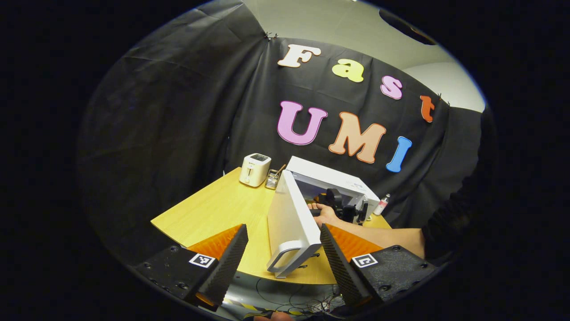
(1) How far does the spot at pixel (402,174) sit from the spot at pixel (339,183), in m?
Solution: 0.72 meters
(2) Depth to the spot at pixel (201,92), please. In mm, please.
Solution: 578 millimeters
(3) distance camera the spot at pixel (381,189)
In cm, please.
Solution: 85 centimeters
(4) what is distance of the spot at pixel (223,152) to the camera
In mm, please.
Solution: 951 millimeters
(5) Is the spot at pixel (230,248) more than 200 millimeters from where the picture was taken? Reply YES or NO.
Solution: NO
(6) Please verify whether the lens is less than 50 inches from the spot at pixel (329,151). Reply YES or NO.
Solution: YES
